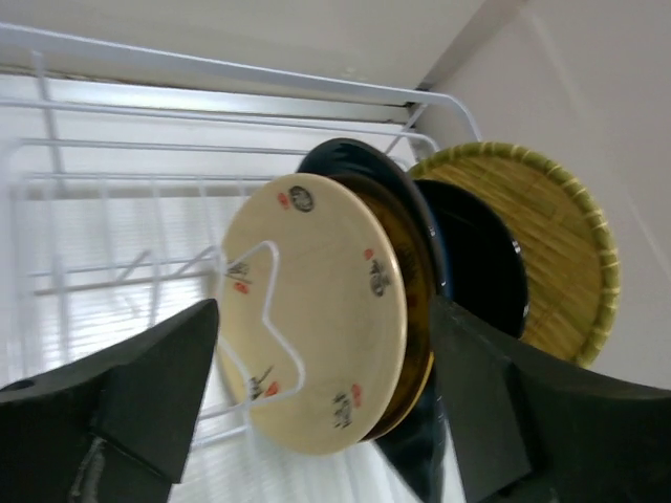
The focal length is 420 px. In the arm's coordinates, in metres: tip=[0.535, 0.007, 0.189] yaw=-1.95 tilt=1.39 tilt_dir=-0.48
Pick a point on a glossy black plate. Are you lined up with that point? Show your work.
Glossy black plate: pixel (477, 262)
Where the gripper would land if it went straight down: (226, 383)
Offset right in the image ~ 0.112 m
Offset up in the image ~ 0.056 m
Image right, in the arm's axes = (cos(yaw), sin(yaw)) = (cos(-1.95), sin(-1.95)) = (-0.370, -0.929)
Image up, in the arm's axes = (-sin(yaw), cos(yaw)) = (0.929, -0.370)
Move = offset right * image right + offset up * image up = 0.112 * (-0.370, -0.929) + 0.056 * (0.929, -0.370) = (0.011, -0.125) m
Goal = tip + move = (0.535, 0.007) + (0.011, -0.125) = (0.546, -0.118) m
Length of the move = sqrt(0.011**2 + (-0.125)**2) = 0.125 m
Lined up (within 0.02 m)? 0.125 >= 0.02, so no
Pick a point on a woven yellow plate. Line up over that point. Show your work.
Woven yellow plate: pixel (556, 236)
Where the gripper would land if it went straight down: (226, 383)
Offset right in the image ~ 0.149 m
Offset up in the image ~ 0.068 m
Image right, in the arm's axes = (cos(yaw), sin(yaw)) = (cos(-1.95), sin(-1.95)) = (-0.370, -0.929)
Image up, in the arm's axes = (-sin(yaw), cos(yaw)) = (0.929, -0.370)
Move = offset right * image right + offset up * image up = 0.149 * (-0.370, -0.929) + 0.068 * (0.929, -0.370) = (0.008, -0.164) m
Goal = tip + move = (0.535, 0.007) + (0.008, -0.164) = (0.543, -0.157) m
Length of the move = sqrt(0.008**2 + (-0.164)**2) = 0.164 m
Lined up before moving (within 0.02 m)? 0.164 >= 0.02, so no
